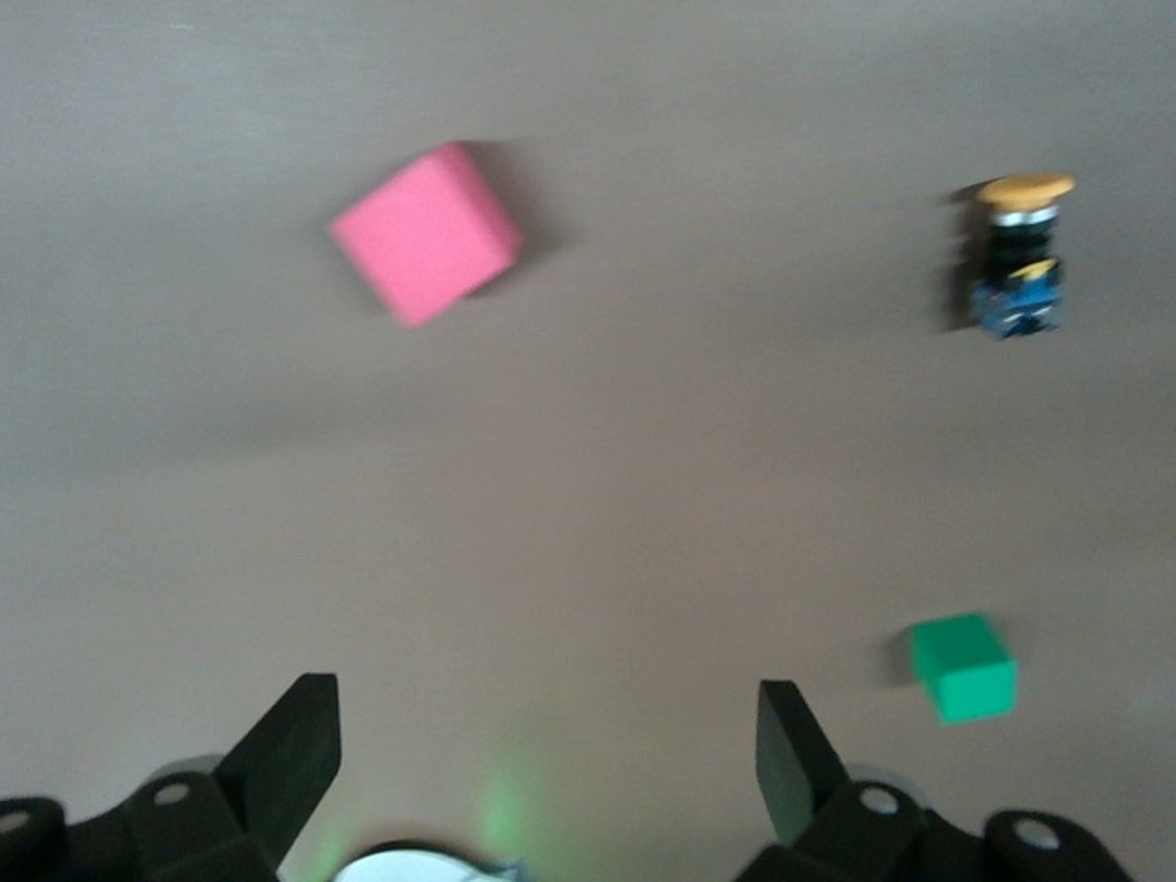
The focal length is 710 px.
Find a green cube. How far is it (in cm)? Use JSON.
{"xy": [965, 669], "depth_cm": 47.5}
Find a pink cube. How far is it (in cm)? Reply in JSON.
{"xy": [430, 237], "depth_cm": 32.9}
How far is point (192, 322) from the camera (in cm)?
40.8
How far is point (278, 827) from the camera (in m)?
0.124
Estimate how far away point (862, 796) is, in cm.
10.5
